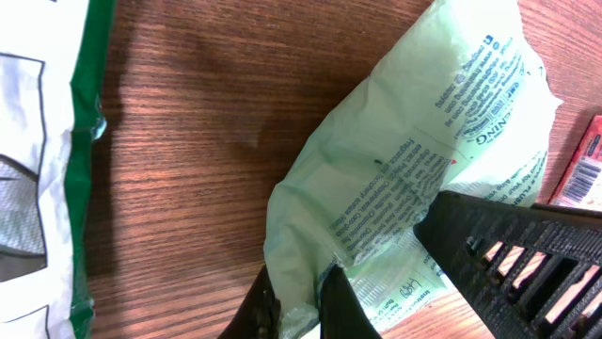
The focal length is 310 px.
Operator: Is distance camera to pixel (118, 322) smaller than 5 centimetres? Yes or no?
Robot: no
Operator: Is distance camera to pixel (352, 220) smaller than 18 centimetres? Yes or no?
Robot: yes
Operator: Is distance camera to pixel (371, 206) smaller than 10 centimetres? Yes or no?
Robot: yes
Operator: Is distance camera to pixel (227, 125) smaller than 5 centimetres? Yes or no?
Robot: no
